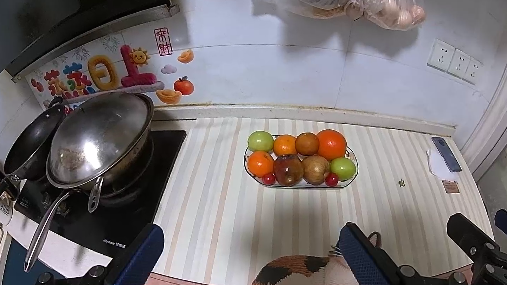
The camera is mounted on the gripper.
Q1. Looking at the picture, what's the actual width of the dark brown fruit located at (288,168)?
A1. Around 6.0 cm.

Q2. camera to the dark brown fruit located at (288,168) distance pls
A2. Around 42.2 cm.

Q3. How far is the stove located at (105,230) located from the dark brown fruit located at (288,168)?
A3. Around 44.6 cm.

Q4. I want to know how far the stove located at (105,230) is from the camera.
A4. Around 40.8 cm.

